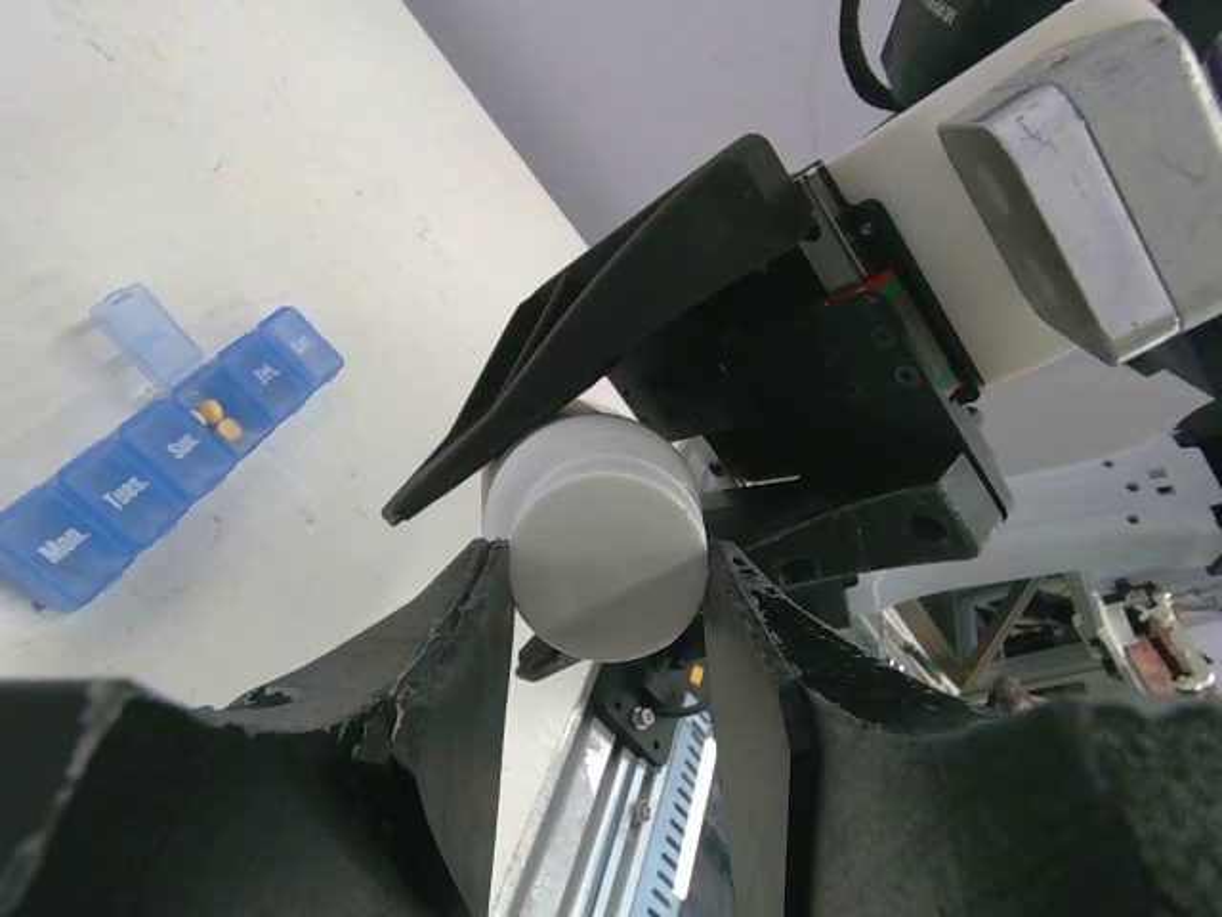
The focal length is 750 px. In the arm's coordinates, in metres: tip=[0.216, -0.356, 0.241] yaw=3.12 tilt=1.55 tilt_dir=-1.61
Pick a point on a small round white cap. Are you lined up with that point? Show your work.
Small round white cap: pixel (592, 501)
Spot straight below the gripper: (612, 556)
Offset right in the image ≈ -0.015 m
Offset up in the image ≈ 0.001 m
Image right, in the arm's axes = (cos(yaw), sin(yaw)) = (cos(3.12), sin(3.12)) = (-1.000, 0.022)
Image up, in the arm's axes = (-sin(yaw), cos(yaw)) = (-0.022, -1.000)
Move = offset right · image right + offset up · image up = -0.015 · (-1.000, 0.022) + 0.001 · (-0.022, -1.000) = (0.015, -0.001) m
Goal = tip + move = (0.216, -0.356) + (0.015, -0.001) = (0.231, -0.357) m
Distance to move = √(0.015² + (-0.001)²) = 0.015 m
Lined up (within 0.02 m)? 0.015 < 0.02, so yes
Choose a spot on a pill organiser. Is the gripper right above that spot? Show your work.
Pill organiser: pixel (79, 530)
Spot straight below the gripper: (612, 556)
Offset right in the image ≈ -0.063 m
Offset up in the image ≈ 0.061 m
Image right, in the arm's axes = (cos(yaw), sin(yaw)) = (cos(3.12), sin(3.12)) = (-1.000, 0.022)
Image up, in the arm's axes = (-sin(yaw), cos(yaw)) = (-0.022, -1.000)
Move = offset right · image right + offset up · image up = -0.063 · (-1.000, 0.022) + 0.061 · (-0.022, -1.000) = (0.062, -0.062) m
Goal = tip + move = (0.216, -0.356) + (0.062, -0.062) = (0.278, -0.418) m
Distance to move = √(0.062² + (-0.062)²) = 0.088 m
Lined up (within 0.02 m)? 0.088 ≥ 0.02, so no
